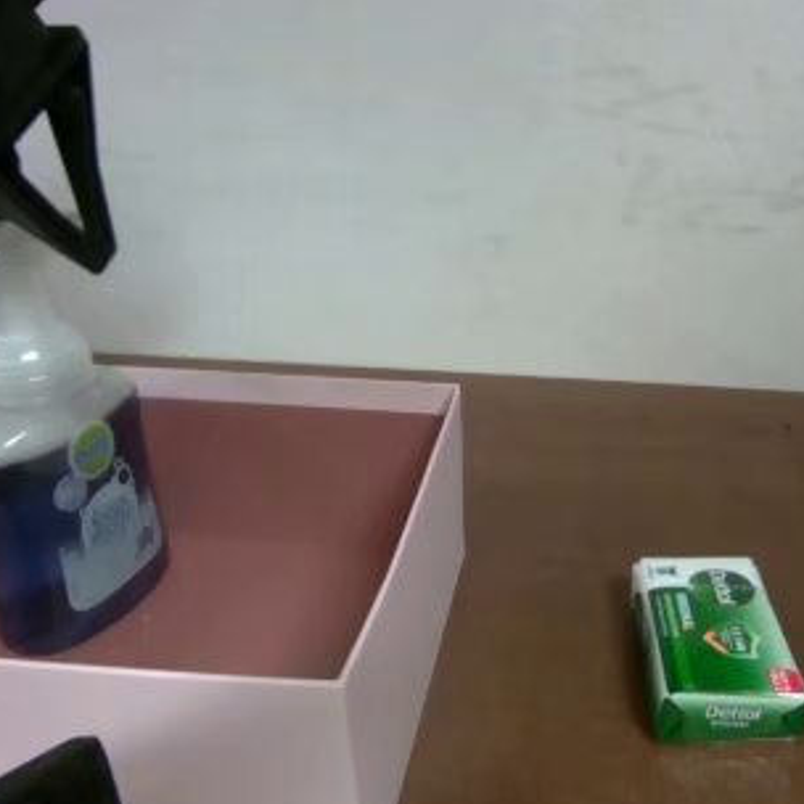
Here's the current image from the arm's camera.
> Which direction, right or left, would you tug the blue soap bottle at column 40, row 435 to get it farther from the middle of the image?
Left.
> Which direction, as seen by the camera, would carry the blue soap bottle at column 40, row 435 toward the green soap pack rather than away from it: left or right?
Right.
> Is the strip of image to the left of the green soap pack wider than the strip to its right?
Yes.
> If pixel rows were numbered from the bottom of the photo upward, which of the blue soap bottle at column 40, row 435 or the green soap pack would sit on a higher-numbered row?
The blue soap bottle.
